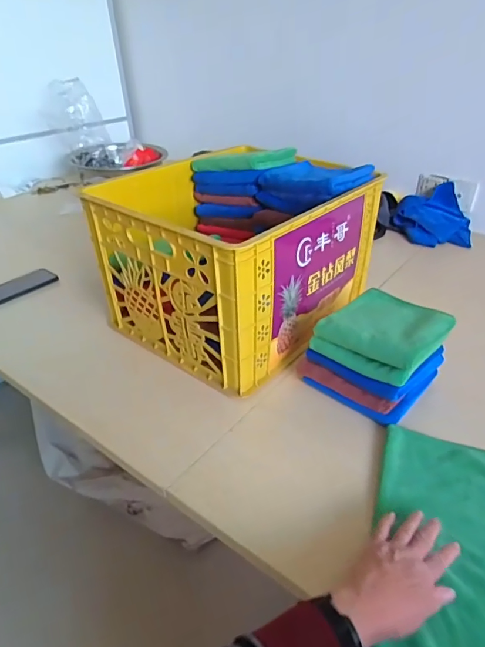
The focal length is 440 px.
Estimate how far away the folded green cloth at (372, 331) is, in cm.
71.0
